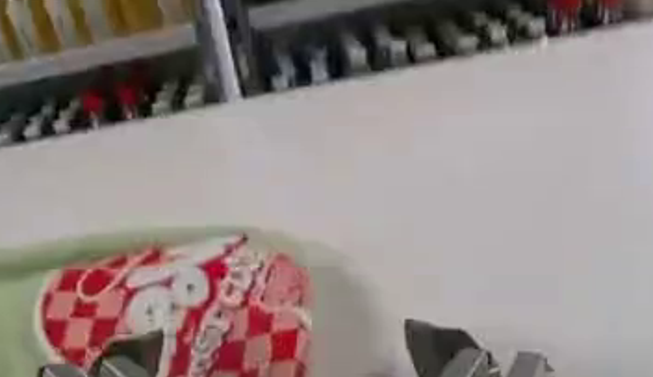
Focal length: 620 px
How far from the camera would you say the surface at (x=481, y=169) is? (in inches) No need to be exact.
14 in
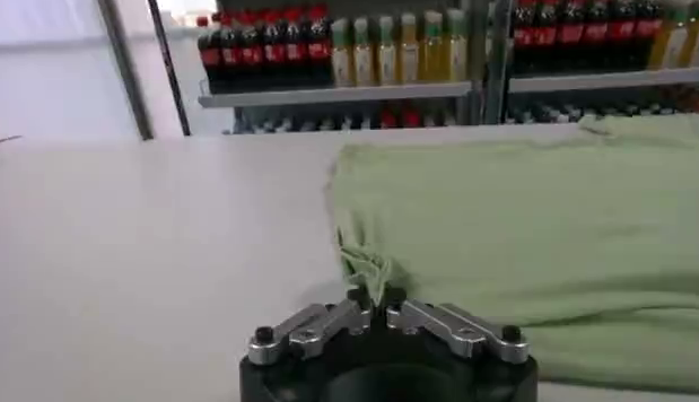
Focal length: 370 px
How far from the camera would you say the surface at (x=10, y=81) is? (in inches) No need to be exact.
77 in
